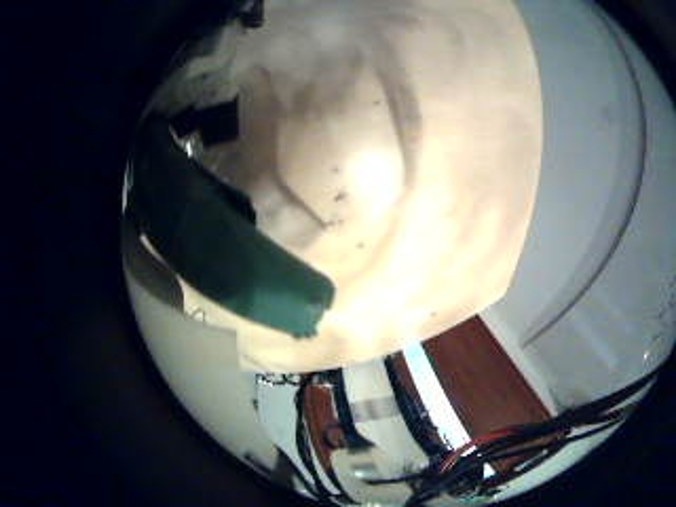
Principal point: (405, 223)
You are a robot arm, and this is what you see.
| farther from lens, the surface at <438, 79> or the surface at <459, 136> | The surface at <459, 136> |
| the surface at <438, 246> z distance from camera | 14.4 centimetres |
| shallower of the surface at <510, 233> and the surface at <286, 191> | The surface at <286, 191> |
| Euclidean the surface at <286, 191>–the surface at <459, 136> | 12.1 centimetres |
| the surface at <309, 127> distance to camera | 7.1 centimetres |
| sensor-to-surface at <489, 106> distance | 9.7 centimetres |
